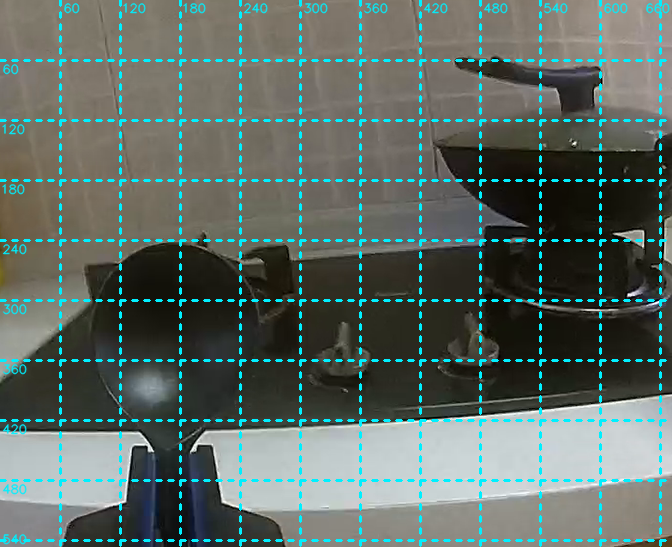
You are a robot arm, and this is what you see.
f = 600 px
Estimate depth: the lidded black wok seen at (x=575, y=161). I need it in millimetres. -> around 461 mm
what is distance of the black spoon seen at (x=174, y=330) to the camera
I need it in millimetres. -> around 130 mm
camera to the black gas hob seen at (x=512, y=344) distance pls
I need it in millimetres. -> around 477 mm
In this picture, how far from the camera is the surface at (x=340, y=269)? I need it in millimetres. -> around 727 mm
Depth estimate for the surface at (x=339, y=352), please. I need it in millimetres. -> around 440 mm
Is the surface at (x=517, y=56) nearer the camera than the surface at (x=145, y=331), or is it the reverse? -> the surface at (x=145, y=331)
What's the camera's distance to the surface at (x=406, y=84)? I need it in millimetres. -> around 824 mm
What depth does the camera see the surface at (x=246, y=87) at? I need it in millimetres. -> around 825 mm
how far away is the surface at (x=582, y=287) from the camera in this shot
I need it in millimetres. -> around 555 mm
